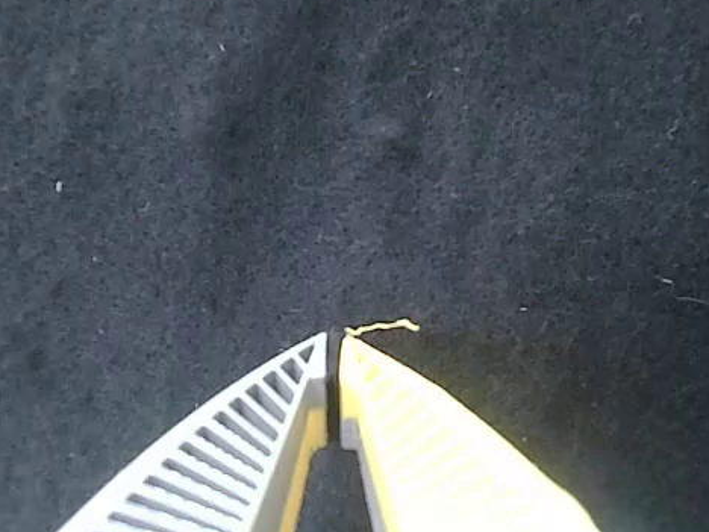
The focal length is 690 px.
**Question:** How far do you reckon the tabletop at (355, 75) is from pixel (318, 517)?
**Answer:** Roughly 8.9 cm

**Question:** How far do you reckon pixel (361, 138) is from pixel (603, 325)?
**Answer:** Roughly 6.0 cm

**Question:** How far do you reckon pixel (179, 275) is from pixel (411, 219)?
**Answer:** Roughly 5.0 cm

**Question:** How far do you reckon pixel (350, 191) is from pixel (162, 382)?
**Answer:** Roughly 5.5 cm

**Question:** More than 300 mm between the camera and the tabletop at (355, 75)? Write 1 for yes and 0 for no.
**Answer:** 0

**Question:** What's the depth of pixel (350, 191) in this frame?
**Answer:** Roughly 14.0 cm

